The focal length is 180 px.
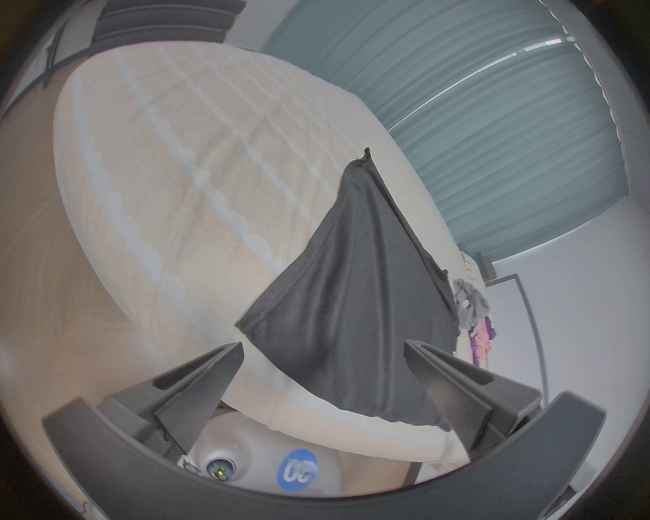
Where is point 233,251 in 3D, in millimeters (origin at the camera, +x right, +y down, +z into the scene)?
(-75, -7, 135)

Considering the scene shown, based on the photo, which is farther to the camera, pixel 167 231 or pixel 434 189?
pixel 434 189

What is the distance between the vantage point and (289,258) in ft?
0.558

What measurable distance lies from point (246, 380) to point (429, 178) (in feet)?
5.847

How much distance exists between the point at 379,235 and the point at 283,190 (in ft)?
0.578

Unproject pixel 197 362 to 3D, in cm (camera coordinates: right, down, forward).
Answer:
(-5.7, 4.6, 6.1)

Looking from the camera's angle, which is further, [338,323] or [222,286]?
[338,323]

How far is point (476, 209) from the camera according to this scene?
1272 millimetres

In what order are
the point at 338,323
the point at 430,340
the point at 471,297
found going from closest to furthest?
the point at 338,323, the point at 430,340, the point at 471,297

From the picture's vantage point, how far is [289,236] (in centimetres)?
17.8

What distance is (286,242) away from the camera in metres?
0.174

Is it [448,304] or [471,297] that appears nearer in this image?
[448,304]

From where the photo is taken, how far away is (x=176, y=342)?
0.089 metres

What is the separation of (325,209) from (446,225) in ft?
4.372

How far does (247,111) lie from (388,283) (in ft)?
1.097

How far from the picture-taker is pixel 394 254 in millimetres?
318

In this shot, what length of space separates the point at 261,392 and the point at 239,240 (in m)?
0.128

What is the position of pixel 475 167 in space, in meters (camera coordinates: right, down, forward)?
(1.274, -0.779, 1.081)

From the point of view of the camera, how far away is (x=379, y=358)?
20.1 centimetres

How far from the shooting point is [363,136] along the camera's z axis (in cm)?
50.4

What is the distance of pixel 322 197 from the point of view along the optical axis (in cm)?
23.5

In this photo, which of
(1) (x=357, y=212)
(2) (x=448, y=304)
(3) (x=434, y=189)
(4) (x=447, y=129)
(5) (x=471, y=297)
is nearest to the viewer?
(1) (x=357, y=212)

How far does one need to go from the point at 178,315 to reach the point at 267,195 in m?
0.139
